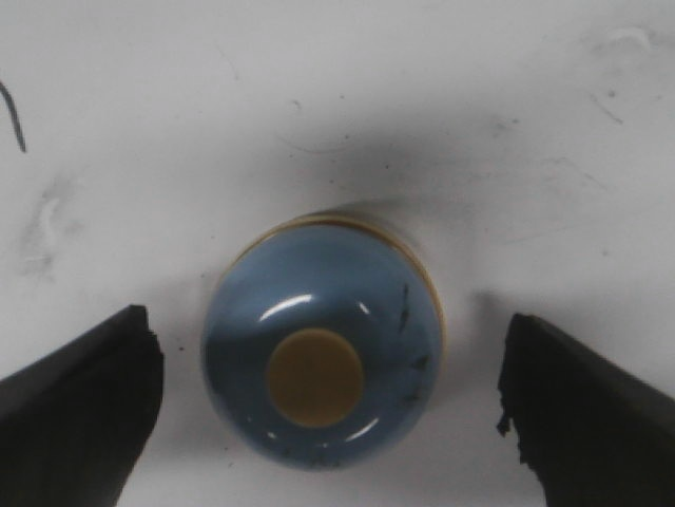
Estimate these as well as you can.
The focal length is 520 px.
Prompt: What distance separates the spot at pixel 518,468 from the camera?
Options: 9.8 inches | 5.8 inches | 3.4 inches | 16.6 inches
Response: 5.8 inches

Prompt: Need depth of the spot at pixel 45,287 from the camera.
Options: 6.0 inches | 3.2 inches
Response: 6.0 inches

Prompt: Tell me the distance from the viewpoint to the spot at pixel 331,323.
Options: 4.3 inches | 20.0 inches | 9.3 inches | 43.1 inches
Response: 4.3 inches

Prompt: Looking at this photo, would you say the spot at pixel 293,242 is nearer to the camera than the spot at pixel 74,427?
Options: Yes | No
Response: No

